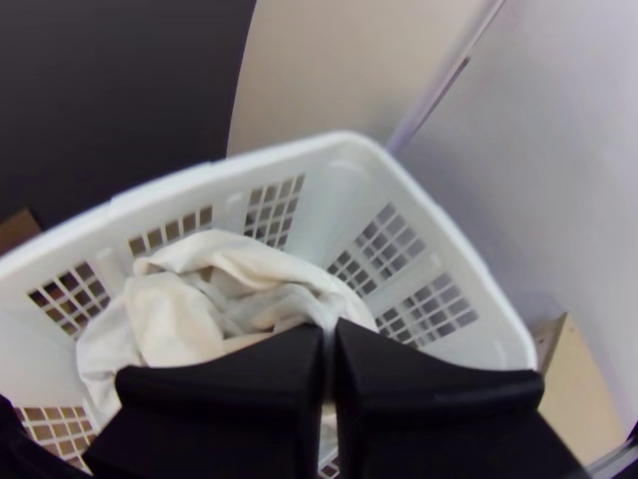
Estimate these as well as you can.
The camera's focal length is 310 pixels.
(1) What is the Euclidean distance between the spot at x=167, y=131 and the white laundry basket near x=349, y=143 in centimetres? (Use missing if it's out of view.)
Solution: around 70.8 centimetres
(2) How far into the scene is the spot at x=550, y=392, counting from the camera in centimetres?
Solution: around 27.2 centimetres
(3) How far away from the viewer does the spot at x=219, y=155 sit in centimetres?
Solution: around 109.4 centimetres
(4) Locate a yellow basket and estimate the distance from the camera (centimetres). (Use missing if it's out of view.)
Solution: missing
